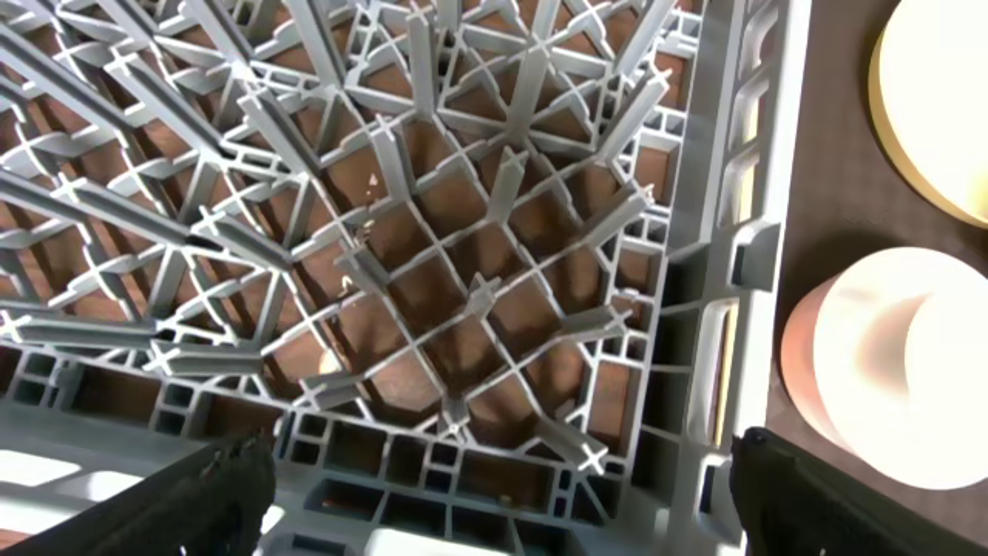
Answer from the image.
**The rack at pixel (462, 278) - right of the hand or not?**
No.

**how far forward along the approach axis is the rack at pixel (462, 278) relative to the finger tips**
I'd say 17.9 cm.

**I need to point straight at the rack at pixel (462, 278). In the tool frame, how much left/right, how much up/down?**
It's 1.9 cm left and 5.0 cm down in the gripper's frame.

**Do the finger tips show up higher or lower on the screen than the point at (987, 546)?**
In the image, the finger tips appear higher than the point at (987, 546).

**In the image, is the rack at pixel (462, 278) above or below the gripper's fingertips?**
In the image, the rack at pixel (462, 278) is above the gripper's fingertips.

